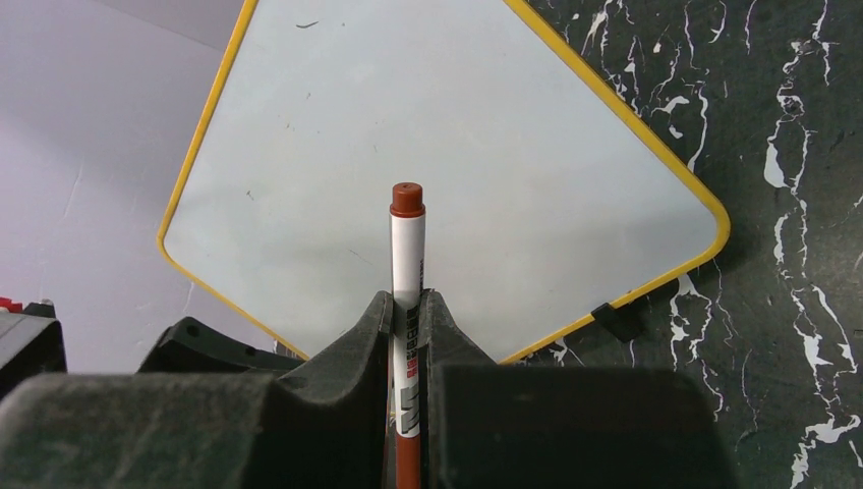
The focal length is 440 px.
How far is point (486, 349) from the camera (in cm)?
33.9
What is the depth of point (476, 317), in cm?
32.1
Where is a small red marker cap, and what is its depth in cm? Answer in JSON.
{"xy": [405, 208], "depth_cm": 12.5}
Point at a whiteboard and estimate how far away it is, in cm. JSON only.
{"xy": [376, 94], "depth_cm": 24.1}
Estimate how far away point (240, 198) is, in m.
0.317
